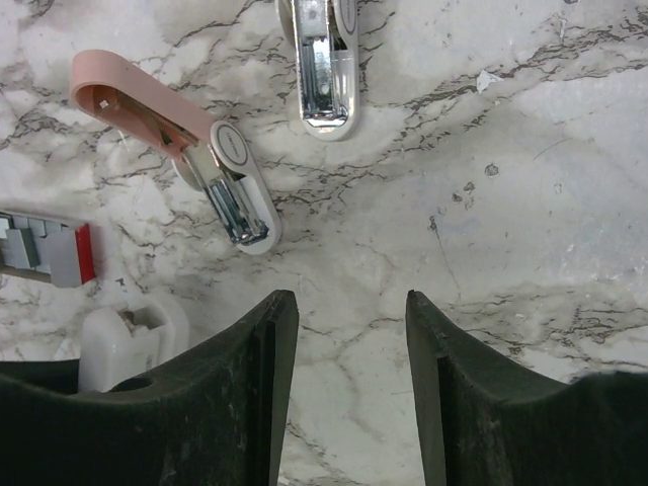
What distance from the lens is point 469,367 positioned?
0.079 meters

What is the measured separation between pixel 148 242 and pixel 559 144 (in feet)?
0.730

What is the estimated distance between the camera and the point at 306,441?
26.1 centimetres

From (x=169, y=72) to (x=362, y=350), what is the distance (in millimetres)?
175

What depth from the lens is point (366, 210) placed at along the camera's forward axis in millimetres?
212

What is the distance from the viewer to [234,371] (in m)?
0.085

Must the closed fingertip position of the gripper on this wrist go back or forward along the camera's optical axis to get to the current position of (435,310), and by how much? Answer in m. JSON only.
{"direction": "back", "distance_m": 0.032}

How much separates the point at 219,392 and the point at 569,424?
0.185ft

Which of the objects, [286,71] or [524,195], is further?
[286,71]

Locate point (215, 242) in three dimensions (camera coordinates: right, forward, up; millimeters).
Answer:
(-59, 248, 0)

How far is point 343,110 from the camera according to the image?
0.194 m

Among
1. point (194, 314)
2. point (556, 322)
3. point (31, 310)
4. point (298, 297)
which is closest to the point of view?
point (556, 322)

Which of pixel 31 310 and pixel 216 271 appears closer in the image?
pixel 216 271

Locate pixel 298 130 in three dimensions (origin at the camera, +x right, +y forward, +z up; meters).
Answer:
(-0.012, 0.214, 0.054)

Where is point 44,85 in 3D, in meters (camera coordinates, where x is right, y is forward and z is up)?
(-0.157, 0.262, 0.089)

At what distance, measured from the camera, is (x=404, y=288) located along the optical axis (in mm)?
215

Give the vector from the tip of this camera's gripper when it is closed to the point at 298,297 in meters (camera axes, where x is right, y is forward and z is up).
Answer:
(-0.022, 0.089, -0.009)

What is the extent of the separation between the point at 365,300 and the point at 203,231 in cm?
9.7

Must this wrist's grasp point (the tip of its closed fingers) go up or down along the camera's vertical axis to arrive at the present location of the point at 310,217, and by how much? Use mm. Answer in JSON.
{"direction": "up", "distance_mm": 33}

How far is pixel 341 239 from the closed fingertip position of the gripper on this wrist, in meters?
0.074

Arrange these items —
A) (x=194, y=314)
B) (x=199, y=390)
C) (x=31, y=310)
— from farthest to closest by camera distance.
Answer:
(x=31, y=310) → (x=194, y=314) → (x=199, y=390)

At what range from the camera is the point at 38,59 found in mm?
258

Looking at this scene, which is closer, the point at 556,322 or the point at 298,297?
the point at 556,322

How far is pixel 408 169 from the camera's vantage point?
7.85 inches

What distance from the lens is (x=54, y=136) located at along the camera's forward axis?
0.269m

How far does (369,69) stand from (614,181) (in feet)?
0.377

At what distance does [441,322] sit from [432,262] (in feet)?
0.334
